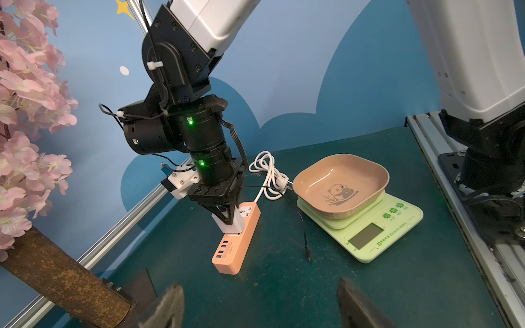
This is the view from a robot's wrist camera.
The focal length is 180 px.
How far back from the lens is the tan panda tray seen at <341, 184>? 36.0 centimetres.
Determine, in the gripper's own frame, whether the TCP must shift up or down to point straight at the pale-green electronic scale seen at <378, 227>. Down.
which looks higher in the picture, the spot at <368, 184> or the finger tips The spot at <368, 184>.
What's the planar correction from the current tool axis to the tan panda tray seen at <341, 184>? 16.1 centimetres to the right, 8.5 centimetres down.
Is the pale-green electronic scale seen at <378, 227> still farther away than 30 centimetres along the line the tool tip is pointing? No.
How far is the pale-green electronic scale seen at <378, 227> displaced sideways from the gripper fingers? 18.7 centimetres to the right.
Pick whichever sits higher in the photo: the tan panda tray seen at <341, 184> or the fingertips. The tan panda tray seen at <341, 184>.
